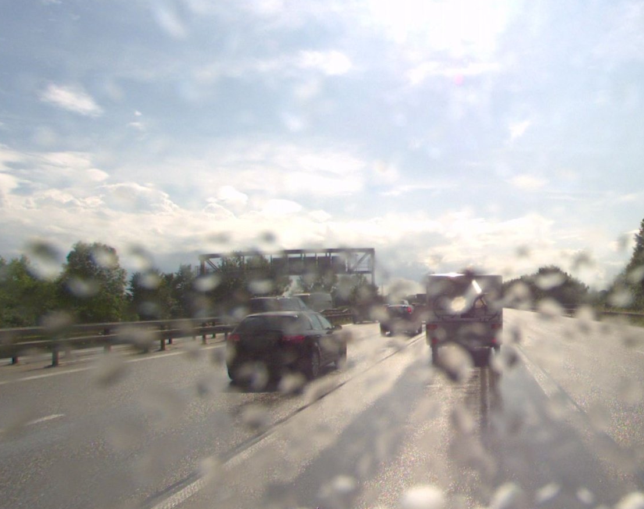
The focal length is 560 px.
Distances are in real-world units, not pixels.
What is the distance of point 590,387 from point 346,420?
183 inches

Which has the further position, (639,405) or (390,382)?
(390,382)

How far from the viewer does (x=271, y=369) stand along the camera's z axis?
11100 millimetres

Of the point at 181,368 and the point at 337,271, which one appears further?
the point at 337,271

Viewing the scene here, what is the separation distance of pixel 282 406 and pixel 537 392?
401 centimetres

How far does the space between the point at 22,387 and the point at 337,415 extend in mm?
6991

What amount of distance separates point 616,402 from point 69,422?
298 inches

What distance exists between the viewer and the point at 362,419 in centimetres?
755

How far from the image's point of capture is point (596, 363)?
12.4 meters

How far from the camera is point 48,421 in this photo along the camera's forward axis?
8.73 meters

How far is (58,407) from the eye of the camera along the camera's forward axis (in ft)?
31.8

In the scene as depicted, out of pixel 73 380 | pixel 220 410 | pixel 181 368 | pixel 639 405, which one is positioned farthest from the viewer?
pixel 181 368

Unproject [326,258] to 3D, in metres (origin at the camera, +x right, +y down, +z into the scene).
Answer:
(1.15, 0.55, 68.75)

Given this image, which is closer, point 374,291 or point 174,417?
point 174,417

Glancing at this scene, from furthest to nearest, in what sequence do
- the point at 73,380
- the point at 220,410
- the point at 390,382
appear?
the point at 73,380
the point at 390,382
the point at 220,410

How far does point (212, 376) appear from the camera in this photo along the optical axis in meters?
12.9

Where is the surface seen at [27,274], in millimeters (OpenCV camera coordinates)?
(-28870, 2403, 68560)

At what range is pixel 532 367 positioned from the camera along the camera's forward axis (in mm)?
12239

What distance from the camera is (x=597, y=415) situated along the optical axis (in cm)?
673

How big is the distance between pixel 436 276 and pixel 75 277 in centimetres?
5739

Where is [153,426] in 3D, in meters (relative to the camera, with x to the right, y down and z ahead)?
(-2.04, 2.21, 7.94)

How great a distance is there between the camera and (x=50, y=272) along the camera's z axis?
71426 millimetres

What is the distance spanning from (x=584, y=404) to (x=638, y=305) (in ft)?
129
